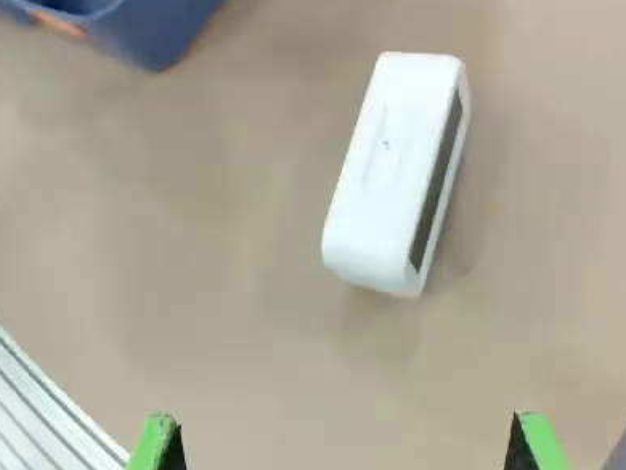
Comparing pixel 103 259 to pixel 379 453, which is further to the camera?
pixel 103 259

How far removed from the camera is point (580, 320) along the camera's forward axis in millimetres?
316

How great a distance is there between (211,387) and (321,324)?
0.085m

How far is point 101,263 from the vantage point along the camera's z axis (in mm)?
425

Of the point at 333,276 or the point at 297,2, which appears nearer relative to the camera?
the point at 333,276

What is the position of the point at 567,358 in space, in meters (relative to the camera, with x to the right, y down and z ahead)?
(0.148, 0.070, 0.312)

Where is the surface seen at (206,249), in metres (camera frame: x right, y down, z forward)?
(-0.074, 0.010, 0.401)

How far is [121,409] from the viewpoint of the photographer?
38.3 cm

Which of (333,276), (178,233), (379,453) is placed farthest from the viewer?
(178,233)

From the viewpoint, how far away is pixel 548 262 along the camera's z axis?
332 millimetres

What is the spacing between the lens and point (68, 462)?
1.770ft

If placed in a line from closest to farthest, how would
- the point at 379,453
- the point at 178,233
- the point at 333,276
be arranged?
the point at 379,453, the point at 333,276, the point at 178,233

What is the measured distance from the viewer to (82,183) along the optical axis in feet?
1.499

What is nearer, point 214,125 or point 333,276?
point 333,276

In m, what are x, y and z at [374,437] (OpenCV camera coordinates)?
(0.036, 0.119, 0.330)

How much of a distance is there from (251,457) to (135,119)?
283 mm

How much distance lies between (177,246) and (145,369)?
0.090m

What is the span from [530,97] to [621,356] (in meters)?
0.179

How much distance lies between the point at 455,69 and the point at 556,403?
0.650ft

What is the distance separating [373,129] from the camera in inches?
12.25

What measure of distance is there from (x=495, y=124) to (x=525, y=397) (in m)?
0.176

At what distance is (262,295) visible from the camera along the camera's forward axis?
0.378 metres

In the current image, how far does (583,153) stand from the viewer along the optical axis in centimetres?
34.4
